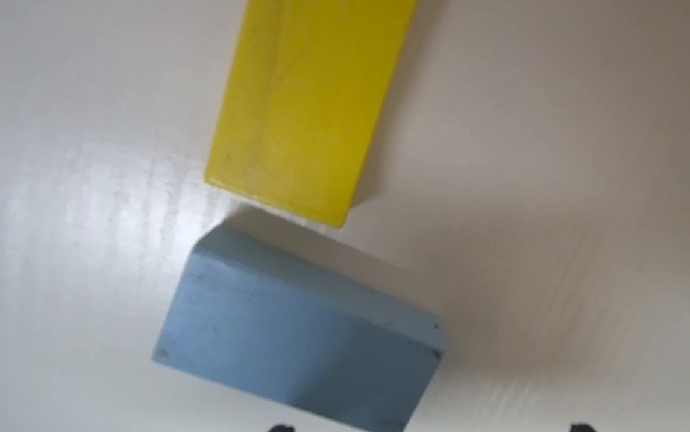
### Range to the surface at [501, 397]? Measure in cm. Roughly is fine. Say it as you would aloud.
twelve centimetres

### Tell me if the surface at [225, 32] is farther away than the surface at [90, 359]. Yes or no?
no

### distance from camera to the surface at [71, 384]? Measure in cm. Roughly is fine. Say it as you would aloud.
eleven centimetres

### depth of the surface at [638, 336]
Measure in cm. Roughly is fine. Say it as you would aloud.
eleven centimetres

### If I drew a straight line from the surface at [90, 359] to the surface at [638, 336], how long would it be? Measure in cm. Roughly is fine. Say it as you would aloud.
fifteen centimetres

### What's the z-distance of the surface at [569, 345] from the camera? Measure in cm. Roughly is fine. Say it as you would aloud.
eleven centimetres

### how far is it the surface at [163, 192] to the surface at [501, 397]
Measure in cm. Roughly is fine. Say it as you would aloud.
ten centimetres

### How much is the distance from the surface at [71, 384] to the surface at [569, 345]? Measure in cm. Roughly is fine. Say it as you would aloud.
thirteen centimetres

